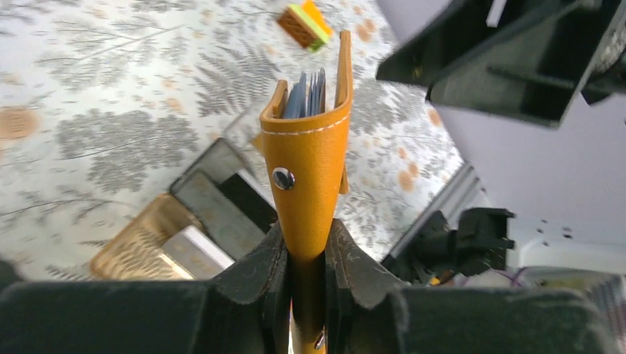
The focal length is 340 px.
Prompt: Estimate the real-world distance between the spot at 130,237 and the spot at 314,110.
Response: 29.6cm

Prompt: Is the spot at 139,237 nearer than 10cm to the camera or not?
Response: no

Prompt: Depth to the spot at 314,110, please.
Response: 9.7cm

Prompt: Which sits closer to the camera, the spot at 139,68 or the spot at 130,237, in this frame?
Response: the spot at 130,237

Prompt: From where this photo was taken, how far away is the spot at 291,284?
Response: 10.8cm

